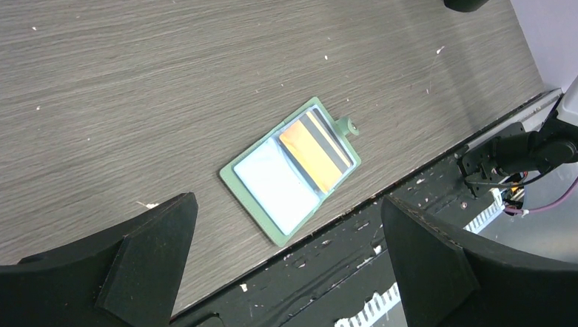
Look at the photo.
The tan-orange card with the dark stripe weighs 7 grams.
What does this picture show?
It shows a robot gripper's view of a striped tan-orange card on a pale green and white tray-like object.
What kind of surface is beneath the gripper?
It is a grey-brown surface with a wood-grain look.
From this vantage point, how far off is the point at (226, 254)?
It's roughly 12.8 inches from the lens.
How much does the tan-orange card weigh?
7 grams
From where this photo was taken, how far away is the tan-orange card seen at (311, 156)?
Its depth is about 14.7 inches.
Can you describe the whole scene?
A pale green, tray-like object with a white inner area lies on a grey-brown wood-grain surface, and a tan-orange card with a dark stripe rests on it. Two dark gripper fingers reach in from the bottom of the view. Along the right side there is a dark edge with black equipment and some cables.
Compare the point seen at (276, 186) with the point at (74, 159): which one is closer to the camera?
Looks like the point at (74, 159).
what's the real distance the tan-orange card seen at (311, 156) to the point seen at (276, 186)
That's roughly 2.2 inches.
